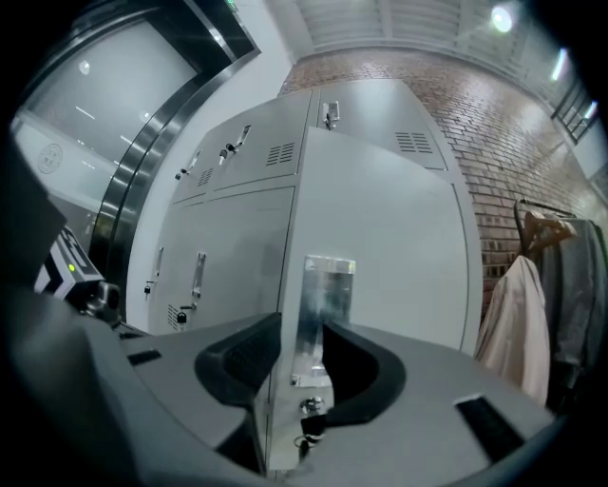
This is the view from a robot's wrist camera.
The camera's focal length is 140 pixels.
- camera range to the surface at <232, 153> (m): 0.378
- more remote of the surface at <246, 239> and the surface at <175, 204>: surface at <175, 204>
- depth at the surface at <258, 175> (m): 0.305
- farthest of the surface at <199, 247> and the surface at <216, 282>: surface at <199, 247>
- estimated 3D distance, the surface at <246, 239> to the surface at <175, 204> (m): 0.444
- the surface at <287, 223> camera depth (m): 0.248
